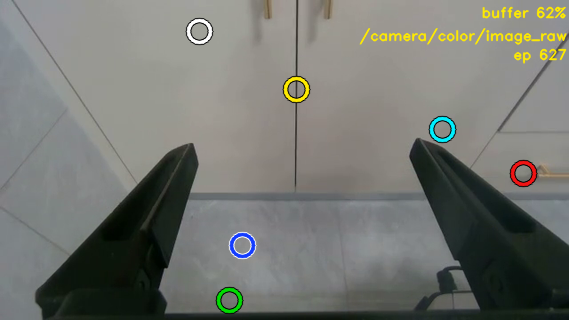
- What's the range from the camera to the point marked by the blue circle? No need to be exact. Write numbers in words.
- Twenty-nine inches.
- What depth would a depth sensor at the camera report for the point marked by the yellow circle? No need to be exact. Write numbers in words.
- Nineteen inches.
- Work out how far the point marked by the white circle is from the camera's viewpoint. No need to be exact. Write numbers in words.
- Sixteen inches.
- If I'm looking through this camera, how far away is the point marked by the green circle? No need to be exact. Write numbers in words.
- Twenty-five inches.
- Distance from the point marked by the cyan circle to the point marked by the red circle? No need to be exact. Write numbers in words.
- Eleven inches.
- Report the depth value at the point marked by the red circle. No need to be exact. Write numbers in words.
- Twenty-seven inches.
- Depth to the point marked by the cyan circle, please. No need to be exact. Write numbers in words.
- Twenty-two inches.
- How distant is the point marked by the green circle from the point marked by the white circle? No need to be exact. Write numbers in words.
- Twenty-two inches.
